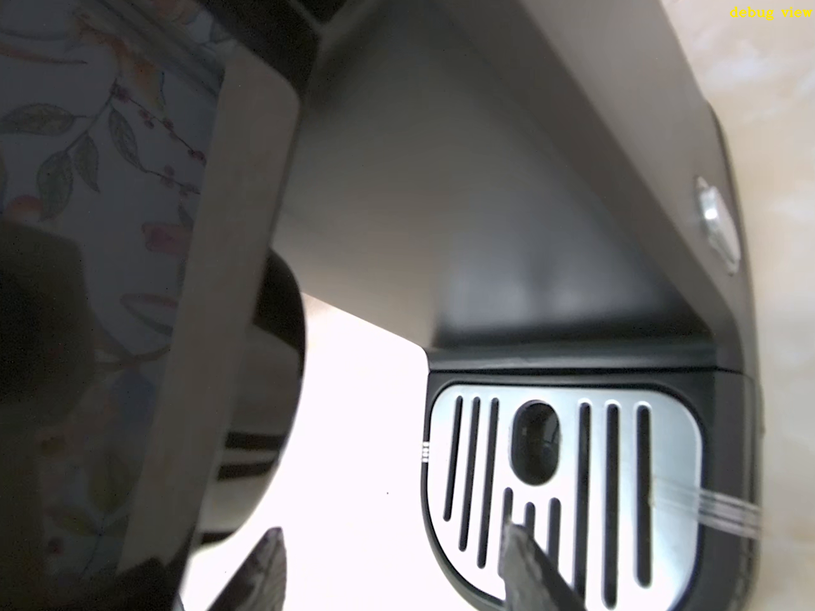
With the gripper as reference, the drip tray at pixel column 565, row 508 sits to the right.
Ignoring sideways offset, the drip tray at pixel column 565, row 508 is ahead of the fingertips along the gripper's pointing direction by 0.04 metres.
